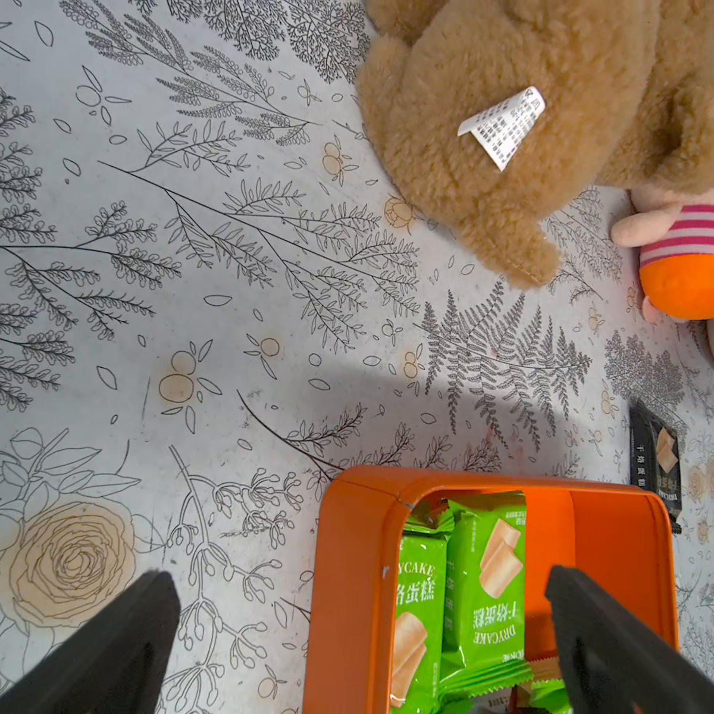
If the brown teddy bear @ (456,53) were picked up and set down at the storage box @ (598,529), which way would it have moved across the image: left or right? right
Will the fingertips stop short of the brown teddy bear if the gripper is pushed forward 20 cm? Return a boolean. false
Which way does the brown teddy bear need to move relative to the camera to reach the storage box @ (598,529), farther or closer? farther
Relative to the photo, should the storage box @ (598,529) be pushed down or up so it arrives at the brown teddy bear? up
